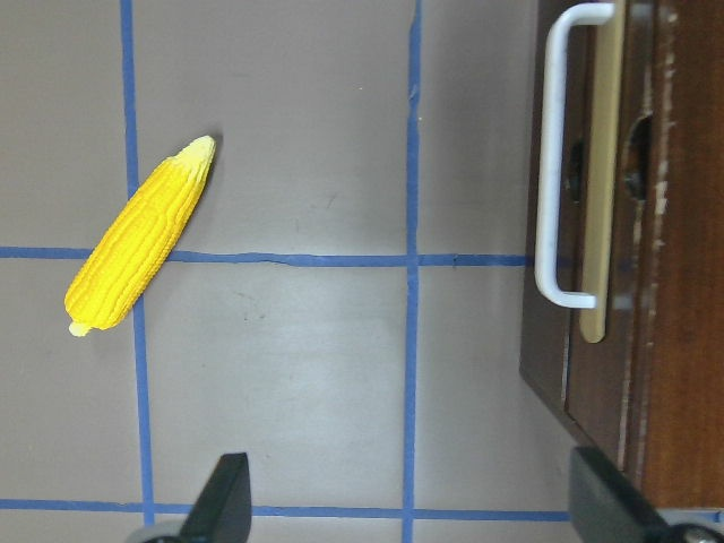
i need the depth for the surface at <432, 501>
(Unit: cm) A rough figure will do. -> 49 centimetres
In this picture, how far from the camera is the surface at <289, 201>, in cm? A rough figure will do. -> 45 centimetres
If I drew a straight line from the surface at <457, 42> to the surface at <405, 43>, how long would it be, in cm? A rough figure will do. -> 4 centimetres
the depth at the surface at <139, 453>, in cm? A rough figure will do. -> 48 centimetres
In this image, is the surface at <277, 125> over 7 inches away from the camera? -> yes
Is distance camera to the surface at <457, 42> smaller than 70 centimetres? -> yes
